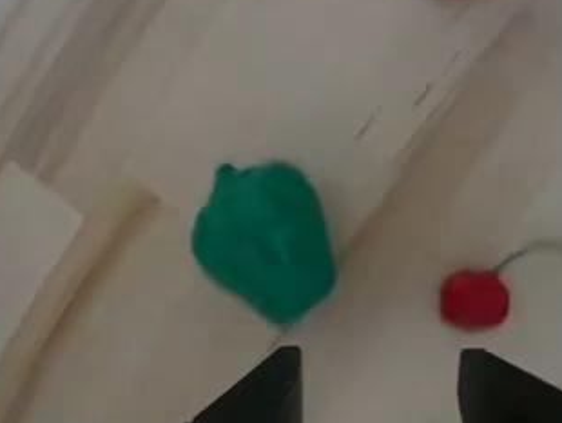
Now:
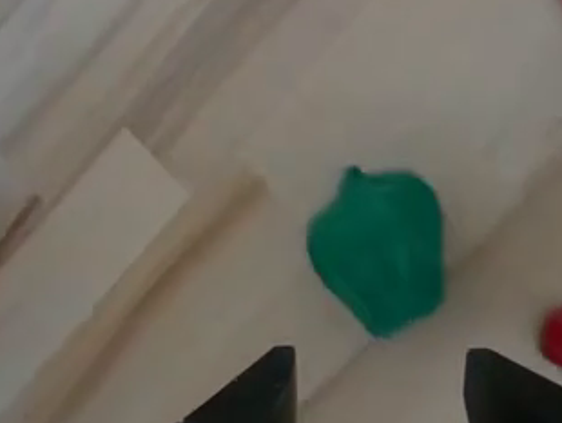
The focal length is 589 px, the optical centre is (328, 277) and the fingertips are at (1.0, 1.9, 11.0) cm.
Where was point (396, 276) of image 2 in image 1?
[282, 265]
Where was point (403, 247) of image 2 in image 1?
[282, 234]
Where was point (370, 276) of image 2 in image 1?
[259, 269]
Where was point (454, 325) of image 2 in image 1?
[356, 305]
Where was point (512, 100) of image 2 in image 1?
[375, 78]
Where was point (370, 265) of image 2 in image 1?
[256, 259]
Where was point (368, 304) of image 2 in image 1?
[264, 296]
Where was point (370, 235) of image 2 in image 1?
[250, 228]
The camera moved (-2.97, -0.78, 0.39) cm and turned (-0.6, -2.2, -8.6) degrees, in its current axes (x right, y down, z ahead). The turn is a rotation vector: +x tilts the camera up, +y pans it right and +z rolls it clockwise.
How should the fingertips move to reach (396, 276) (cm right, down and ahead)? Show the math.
Same point in image 1: (282, 265)
Lens distortion: small
With the camera's turn undone = (282, 265) rotated by (0.6, 2.2, 8.6) degrees = (307, 254)
Shift in x = 307 - 396 = -89 px
Pixels from centre = 307 - 328 = -21 px
Depth = (focal length * move right - pixels from centre * move ahead) / shift = (589 * (-2.97) - (-21) * 0.39) / (-89) = (-1749.33 - (-8.19)) / (-89) = -1741.14 / (-89) = 19.6 cm
Right of the camera = (x - centre x) * depth / focal length = (396 - 328) * 19.6 / 589 = 2.3 cm
Down from the camera = (y - centre y) * depth / focal length = (276 - 277) * 19.6 / 589 = 0.0 cm
From the fingertips = (right, down, depth) - fingertips = (2.3, 0.0, 19.6) - (1.0, 1.9, 11.0) = (1.3, -1.9, 8.6) cm
Between the fingers? no
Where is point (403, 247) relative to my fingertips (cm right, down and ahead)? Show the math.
Same point in image 1: (282, 234)
Lens distortion: small
With the camera's turn undone = (282, 234) rotated by (0.6, 2.2, 8.6) degrees = (312, 223)
Shift in x = 312 - 403 = -91 px
Pixels from centre = 312 - 328 = -16 px
Depth = (focal length * move right - pixels from centre * move ahead) / shift = (589 * (-2.97) - (-16) * 0.39) / (-91) = (-1749.33 - (-6.24)) / (-91) = -1743.09 / (-91) = 19.2 cm
Right of the camera = (x - centre x) * depth / focal length = (403 - 328) * 19.2 / 589 = 2.4 cm
Down from the camera = (y - centre y) * depth / focal length = (247 - 277) * 19.2 / 589 = -1.0 cm
From the fingertips = (right, down, depth) - fingertips = (2.4, -1.0, 19.2) - (1.0, 1.9, 11.0) = (1.4, -2.9, 8.2) cm
Between the fingers? no
